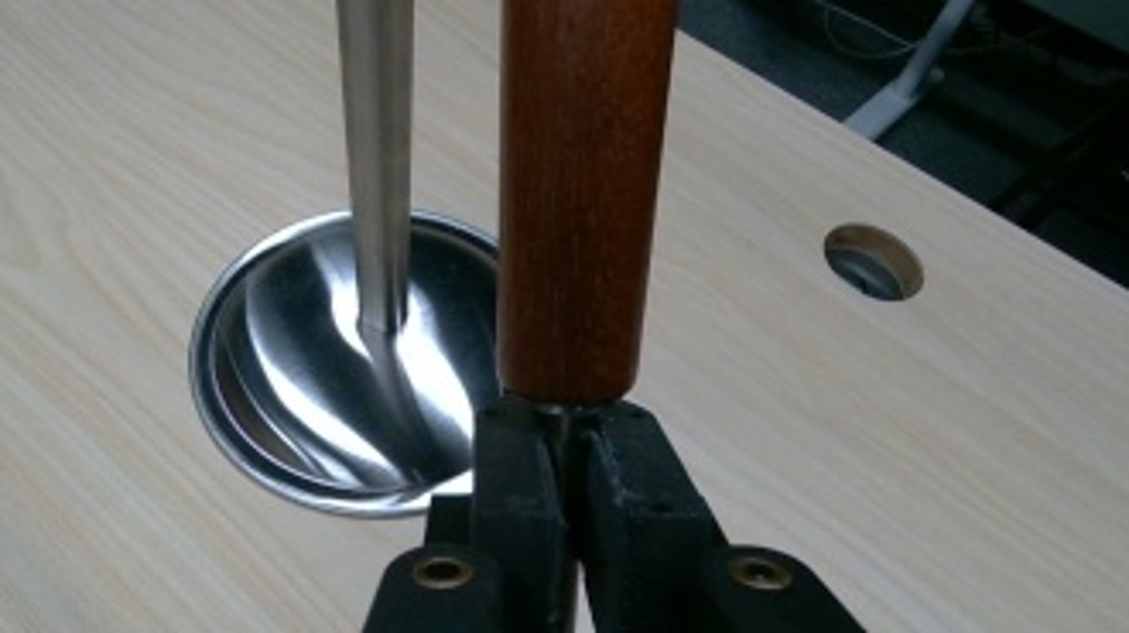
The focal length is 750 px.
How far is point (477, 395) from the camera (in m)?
0.290
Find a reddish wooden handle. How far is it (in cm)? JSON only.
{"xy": [583, 46], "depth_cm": 7.6}
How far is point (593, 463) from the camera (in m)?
0.090
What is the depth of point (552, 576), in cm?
7.6
